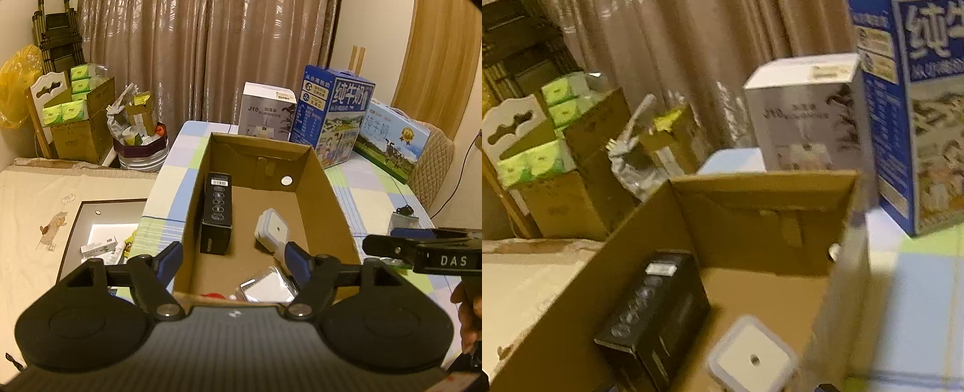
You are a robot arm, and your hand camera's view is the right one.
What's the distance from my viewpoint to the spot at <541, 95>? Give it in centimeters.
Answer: 155.1 centimeters or so.
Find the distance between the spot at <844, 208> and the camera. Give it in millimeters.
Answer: About 405 millimeters.
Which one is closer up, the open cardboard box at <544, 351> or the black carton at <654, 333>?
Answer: The open cardboard box.
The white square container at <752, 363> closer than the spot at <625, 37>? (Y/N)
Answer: Y
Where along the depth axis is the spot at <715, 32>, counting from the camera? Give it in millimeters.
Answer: The spot at <715, 32> sits about 1607 millimeters away.
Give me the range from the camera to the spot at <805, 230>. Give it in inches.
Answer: Looks like 17.2 inches.
